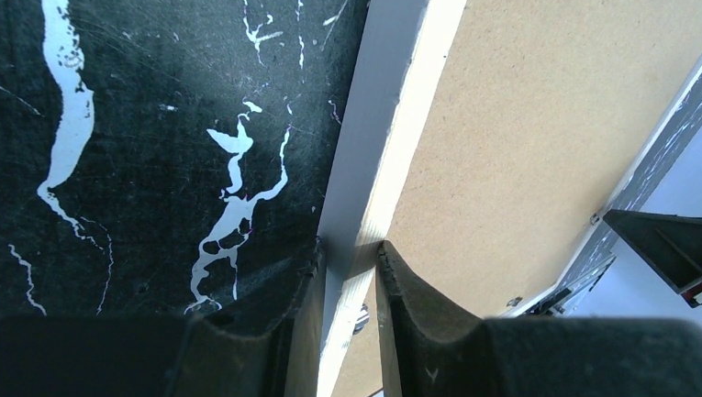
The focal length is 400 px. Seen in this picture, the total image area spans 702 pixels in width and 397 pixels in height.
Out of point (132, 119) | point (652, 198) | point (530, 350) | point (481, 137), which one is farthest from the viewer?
point (652, 198)

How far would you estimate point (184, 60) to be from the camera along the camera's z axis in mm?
88

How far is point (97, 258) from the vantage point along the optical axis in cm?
10.2

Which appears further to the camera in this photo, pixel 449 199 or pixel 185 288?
pixel 449 199

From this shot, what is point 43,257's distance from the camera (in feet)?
0.305

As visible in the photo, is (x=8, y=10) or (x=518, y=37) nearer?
(x=8, y=10)

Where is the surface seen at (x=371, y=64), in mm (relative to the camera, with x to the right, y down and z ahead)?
(6, -39, 115)

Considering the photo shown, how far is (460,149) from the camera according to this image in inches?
6.62

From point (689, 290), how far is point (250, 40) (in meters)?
0.381

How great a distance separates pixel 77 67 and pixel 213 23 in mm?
28

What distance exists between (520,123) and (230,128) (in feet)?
0.466

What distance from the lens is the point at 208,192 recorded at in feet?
0.365

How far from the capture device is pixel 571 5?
16.3cm

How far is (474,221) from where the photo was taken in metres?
0.217

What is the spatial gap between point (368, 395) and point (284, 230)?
0.551 feet

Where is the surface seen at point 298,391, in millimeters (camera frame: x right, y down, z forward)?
(-11, 42, 86)

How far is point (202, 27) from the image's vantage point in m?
0.087

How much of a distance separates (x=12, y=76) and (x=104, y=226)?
0.128 feet

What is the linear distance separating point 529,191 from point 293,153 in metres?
0.177

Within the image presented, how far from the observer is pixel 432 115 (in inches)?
5.63

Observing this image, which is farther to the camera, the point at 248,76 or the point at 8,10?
the point at 248,76

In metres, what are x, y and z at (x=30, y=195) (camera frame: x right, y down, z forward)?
(-0.068, -0.001, 0.084)

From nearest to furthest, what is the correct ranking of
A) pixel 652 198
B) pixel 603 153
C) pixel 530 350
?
pixel 530 350 < pixel 603 153 < pixel 652 198
